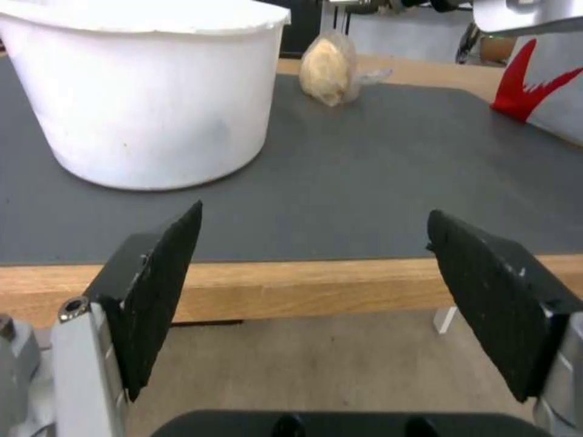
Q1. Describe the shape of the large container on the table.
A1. It is a rounded tub with sides that narrow toward the base.

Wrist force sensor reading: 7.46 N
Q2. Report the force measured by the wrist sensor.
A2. The wrist sensor measures a force of 7.46 N.

Q3. The point at (395, 365) is how far from the camera?
A3. Approximately 105.3 centimeters.

Q4. Distance, the point at (548, 207) to the spot located at (328, 70)?
A4. Approximately 27.5 centimeters.

Q5. Give the 3D distance separating the spot located at (541, 91) and the white bowl located at (145, 91).
A5. Approximately 50.0 centimeters.

Q6. The point at (306, 189) and the point at (569, 267): distance?
A6. Approximately 20.1 centimeters.

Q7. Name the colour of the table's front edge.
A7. The front edge is a light wood brown.

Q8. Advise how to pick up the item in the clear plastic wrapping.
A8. Grip it gently to avoid crushing it.

